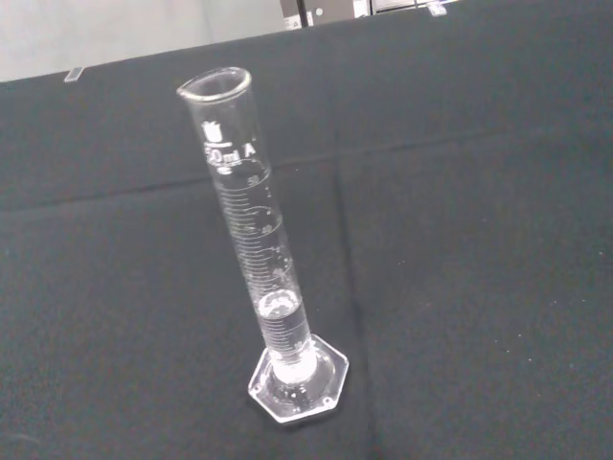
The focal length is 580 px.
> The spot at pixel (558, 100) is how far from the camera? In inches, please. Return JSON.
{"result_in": 22.1}
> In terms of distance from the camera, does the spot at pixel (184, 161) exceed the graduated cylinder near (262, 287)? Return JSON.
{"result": true}
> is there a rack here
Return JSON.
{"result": false}
